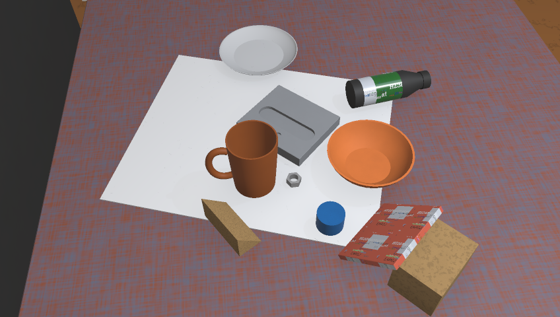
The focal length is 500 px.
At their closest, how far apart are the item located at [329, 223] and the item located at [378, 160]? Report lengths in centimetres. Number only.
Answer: 3.7
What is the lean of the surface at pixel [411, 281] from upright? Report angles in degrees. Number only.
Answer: 0
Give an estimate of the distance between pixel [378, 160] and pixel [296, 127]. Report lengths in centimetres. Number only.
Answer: 13.8
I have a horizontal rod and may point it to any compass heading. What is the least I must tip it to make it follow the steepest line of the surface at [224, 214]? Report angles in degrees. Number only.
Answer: 49
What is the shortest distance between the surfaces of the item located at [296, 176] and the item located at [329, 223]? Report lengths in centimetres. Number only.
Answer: 5.6
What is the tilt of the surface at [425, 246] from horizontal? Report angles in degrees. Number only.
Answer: 0
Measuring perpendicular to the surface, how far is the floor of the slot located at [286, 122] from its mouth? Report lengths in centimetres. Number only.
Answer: 0.5
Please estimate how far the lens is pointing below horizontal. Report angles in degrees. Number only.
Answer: 51
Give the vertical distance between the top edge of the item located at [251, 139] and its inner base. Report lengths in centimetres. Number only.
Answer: 9.0
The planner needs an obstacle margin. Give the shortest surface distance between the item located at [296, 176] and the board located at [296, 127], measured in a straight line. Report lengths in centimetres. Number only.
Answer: 1.9
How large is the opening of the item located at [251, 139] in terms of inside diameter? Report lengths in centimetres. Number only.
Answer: 6.6
